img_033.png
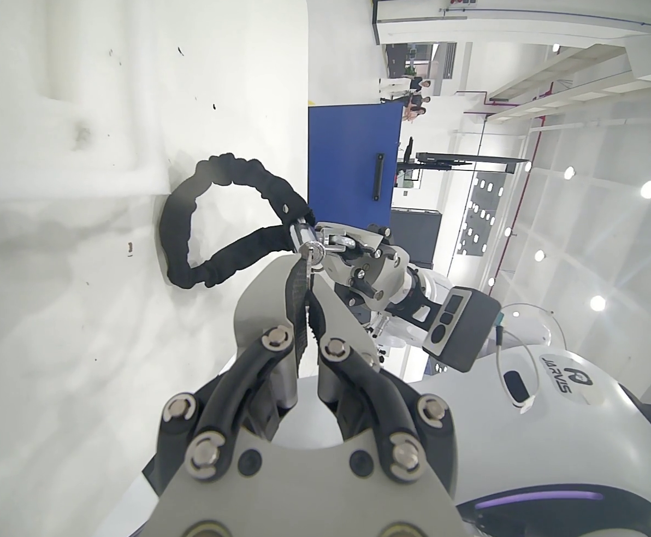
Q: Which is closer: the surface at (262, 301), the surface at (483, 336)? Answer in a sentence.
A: It looks like the surface at (262, 301) is nearer.
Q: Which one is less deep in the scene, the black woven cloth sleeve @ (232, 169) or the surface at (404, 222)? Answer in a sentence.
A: The black woven cloth sleeve @ (232, 169) is nearer the lens.
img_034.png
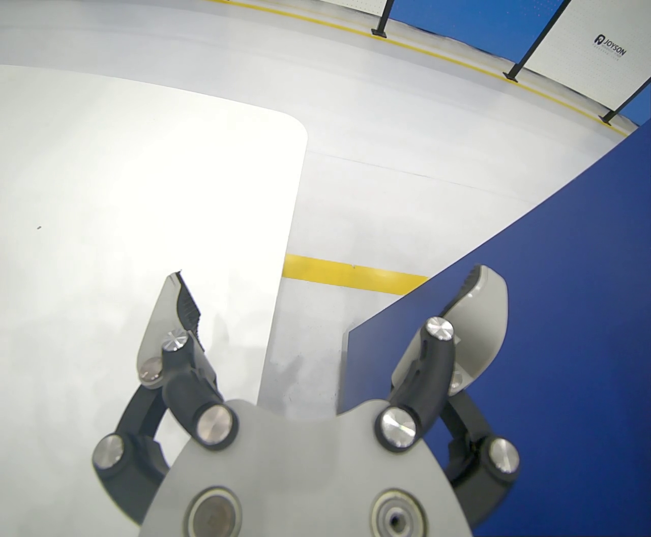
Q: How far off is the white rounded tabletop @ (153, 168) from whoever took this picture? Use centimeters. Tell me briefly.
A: Estimated at 26.7 cm.
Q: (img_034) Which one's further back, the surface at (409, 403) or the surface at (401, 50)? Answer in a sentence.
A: The surface at (401, 50) is more distant.
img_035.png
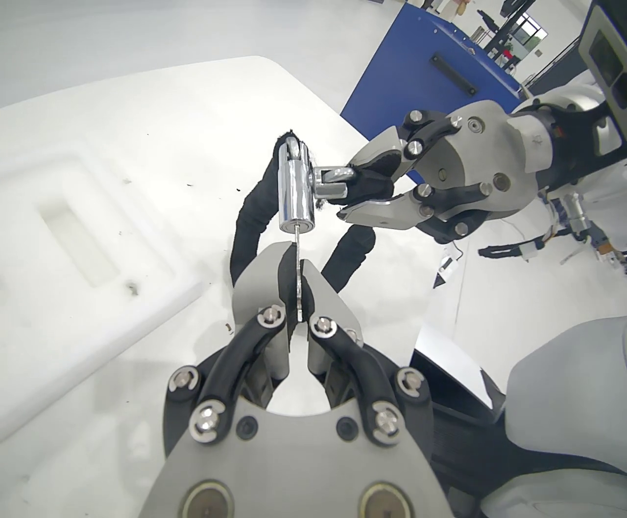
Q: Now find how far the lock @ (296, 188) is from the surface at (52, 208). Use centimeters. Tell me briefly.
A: Around 22.9 cm, point to point.
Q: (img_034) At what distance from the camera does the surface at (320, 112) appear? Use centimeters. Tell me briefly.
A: 133.5 cm.
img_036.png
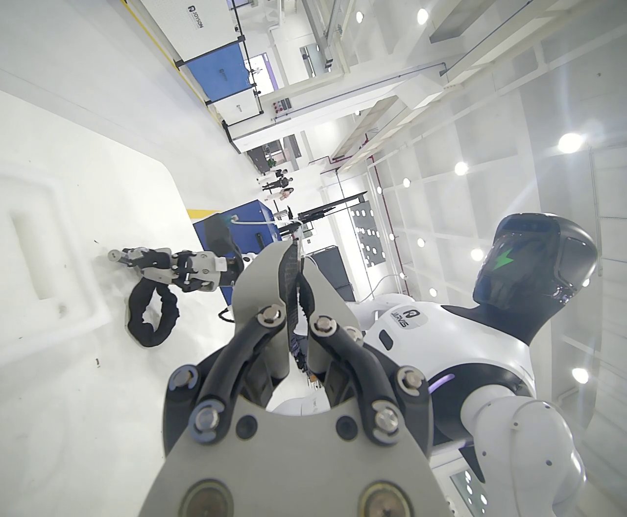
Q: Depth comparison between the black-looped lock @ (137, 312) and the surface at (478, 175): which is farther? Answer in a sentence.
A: The surface at (478, 175) sits farther back.
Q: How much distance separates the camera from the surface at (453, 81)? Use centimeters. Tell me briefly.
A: 324.2 cm.
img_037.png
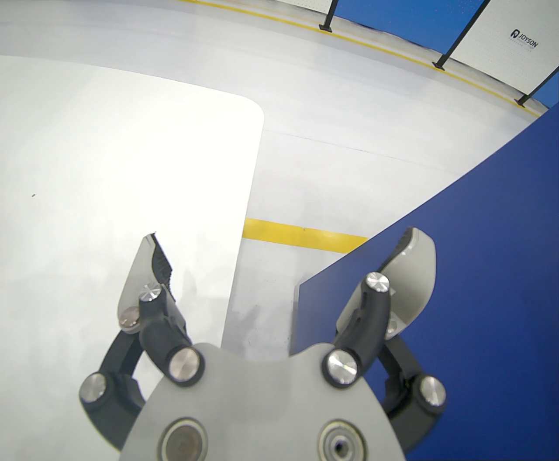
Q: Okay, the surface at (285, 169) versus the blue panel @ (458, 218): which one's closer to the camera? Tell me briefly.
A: Looks like the blue panel @ (458, 218).
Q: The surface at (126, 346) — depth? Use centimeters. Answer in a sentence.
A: Its depth is about 7.5 cm.
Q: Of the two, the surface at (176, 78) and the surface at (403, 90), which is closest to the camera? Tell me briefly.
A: Should be the surface at (176, 78).
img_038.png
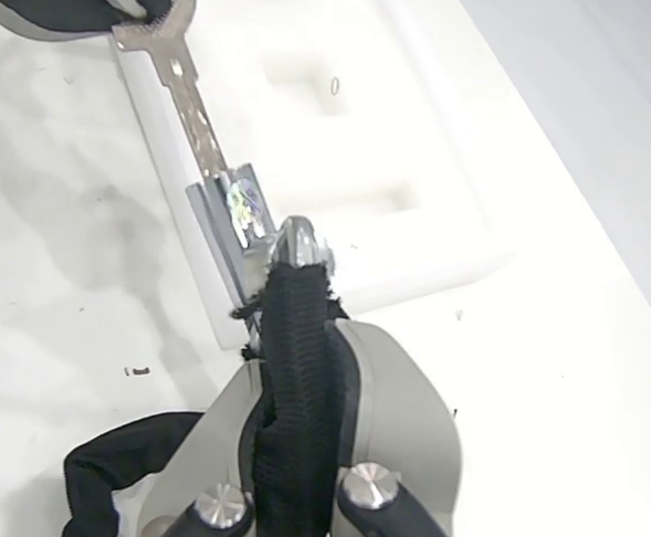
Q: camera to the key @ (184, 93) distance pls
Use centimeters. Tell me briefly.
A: Estimated at 14.7 cm.
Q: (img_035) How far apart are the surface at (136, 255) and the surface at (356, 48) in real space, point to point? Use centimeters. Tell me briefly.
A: Close to 362.8 cm.
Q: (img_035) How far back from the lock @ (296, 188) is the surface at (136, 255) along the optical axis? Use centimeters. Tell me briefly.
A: 8.4 cm farther.
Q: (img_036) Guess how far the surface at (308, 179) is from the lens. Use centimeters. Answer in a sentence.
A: The surface at (308, 179) sits about 684.0 cm away.
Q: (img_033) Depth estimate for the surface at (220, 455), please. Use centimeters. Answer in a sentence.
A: The surface at (220, 455) sits about 5.4 cm away.
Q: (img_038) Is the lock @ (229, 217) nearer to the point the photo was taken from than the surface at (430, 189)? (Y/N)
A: Y
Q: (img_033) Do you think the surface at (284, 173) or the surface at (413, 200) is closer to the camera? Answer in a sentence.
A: The surface at (284, 173) is in front.
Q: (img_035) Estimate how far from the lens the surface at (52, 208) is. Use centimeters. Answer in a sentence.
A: That's 19.2 cm.
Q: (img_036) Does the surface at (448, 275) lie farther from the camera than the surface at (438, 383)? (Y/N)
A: Y
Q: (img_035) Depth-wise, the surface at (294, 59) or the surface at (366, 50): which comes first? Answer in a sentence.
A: The surface at (294, 59) is closer to the camera.
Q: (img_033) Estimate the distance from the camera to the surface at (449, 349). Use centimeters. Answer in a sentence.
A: The camera is 22.2 cm from the surface at (449, 349).
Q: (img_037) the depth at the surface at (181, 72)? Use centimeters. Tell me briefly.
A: Depth: 129.4 cm.
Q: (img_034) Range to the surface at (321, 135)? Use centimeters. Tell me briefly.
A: Around 124.9 cm.
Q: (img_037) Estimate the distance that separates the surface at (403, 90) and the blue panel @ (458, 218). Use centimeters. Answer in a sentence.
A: I'd say 205.6 cm.
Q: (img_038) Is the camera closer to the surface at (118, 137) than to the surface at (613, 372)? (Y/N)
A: Y
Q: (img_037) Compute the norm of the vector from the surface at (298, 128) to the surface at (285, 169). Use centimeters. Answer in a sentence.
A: It's about 33.6 cm.
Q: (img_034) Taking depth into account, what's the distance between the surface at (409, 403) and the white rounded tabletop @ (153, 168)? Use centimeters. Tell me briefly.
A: 32.3 cm
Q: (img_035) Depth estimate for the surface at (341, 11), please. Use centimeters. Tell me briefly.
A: Depth: 308.5 cm.
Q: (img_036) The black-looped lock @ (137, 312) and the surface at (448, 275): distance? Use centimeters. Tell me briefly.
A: approx 583.5 cm
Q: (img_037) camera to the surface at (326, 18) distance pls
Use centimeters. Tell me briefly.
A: Roughly 195.5 cm.
